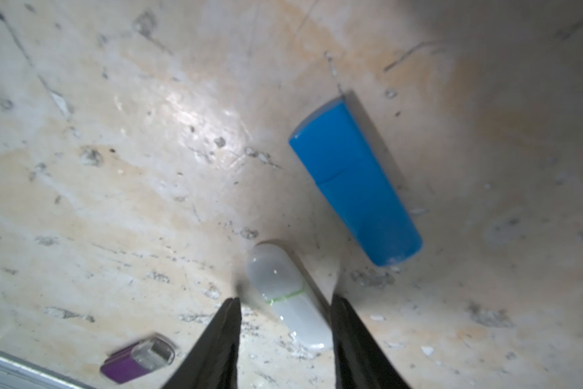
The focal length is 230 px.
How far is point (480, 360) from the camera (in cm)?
10.8
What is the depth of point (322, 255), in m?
0.084
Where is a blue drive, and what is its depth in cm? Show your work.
Pixel: (346, 182)
Endpoints: (329, 202), (383, 171)
Size in pixels = √((383 - 329)² + (202 - 171)²) = 62 px
Actual size ≈ 1.6 cm
Distance = focal length × actual size / size in pixels = 230 × 1.6 / 62 = 5.9 cm
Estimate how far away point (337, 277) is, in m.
0.089
